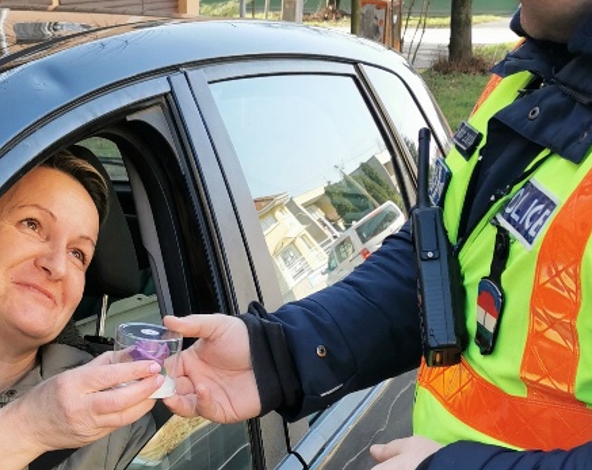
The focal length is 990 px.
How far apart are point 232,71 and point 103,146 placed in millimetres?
419

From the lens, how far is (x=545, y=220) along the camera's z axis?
1088 mm

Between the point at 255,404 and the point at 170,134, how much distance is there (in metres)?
0.45

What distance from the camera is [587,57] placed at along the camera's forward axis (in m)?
1.13

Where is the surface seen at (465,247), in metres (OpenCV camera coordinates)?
(0.21, 0.01, 1.27)

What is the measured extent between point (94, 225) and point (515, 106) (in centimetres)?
81

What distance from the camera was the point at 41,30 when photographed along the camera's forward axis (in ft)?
5.50

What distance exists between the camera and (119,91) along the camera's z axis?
145 cm

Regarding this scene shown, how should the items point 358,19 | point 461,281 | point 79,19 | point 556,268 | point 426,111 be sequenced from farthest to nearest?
point 358,19 > point 426,111 > point 79,19 > point 461,281 > point 556,268

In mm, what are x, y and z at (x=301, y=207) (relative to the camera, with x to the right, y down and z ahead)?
(10, -57, 2047)

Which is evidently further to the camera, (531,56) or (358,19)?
(358,19)

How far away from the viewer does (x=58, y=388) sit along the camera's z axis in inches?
54.1

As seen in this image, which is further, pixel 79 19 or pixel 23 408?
pixel 79 19

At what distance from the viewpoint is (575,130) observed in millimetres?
1120

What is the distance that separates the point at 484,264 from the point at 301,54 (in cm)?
103

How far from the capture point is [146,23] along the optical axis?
172 cm

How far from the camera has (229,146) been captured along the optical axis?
1.74 meters

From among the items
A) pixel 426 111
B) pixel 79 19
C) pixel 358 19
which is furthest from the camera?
pixel 358 19

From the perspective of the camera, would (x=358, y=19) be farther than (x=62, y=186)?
Yes

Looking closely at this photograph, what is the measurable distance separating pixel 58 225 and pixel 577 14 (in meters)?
0.93

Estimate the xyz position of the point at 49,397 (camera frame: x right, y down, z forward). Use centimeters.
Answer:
(-34, 23, 138)

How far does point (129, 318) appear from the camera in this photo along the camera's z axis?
81.9 inches

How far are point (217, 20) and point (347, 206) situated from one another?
0.56 meters
